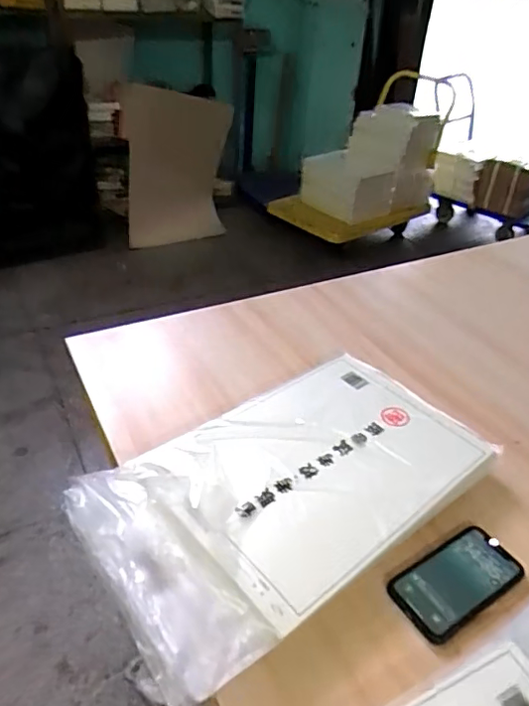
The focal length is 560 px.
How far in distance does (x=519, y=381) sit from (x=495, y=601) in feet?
1.315

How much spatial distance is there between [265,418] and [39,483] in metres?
1.225

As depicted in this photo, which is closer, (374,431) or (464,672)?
(464,672)

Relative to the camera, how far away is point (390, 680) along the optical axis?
0.527 metres

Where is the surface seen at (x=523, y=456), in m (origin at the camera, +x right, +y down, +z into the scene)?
(0.355, 0.141, 0.758)

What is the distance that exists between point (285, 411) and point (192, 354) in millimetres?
264

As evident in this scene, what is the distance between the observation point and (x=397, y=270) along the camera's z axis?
1157mm

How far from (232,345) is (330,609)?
1.647ft

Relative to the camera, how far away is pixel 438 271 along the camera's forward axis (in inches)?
43.19

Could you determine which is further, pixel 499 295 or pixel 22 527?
pixel 22 527

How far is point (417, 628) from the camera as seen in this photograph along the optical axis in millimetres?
569

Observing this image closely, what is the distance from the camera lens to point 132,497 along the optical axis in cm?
59.0

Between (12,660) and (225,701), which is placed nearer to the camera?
(225,701)

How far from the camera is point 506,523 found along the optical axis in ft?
2.180

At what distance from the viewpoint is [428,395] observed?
2.712 ft

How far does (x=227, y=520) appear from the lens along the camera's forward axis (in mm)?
611

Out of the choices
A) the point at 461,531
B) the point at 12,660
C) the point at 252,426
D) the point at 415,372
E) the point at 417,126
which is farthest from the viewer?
the point at 417,126

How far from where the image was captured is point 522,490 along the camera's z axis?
70.5cm

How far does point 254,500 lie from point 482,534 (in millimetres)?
272

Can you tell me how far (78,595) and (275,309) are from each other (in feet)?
3.070

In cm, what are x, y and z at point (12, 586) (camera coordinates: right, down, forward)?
(-65.5, 60.6, 146.8)

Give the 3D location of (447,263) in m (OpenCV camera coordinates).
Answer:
(0.377, -0.184, 1.136)

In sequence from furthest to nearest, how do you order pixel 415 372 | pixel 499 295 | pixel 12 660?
pixel 12 660, pixel 499 295, pixel 415 372
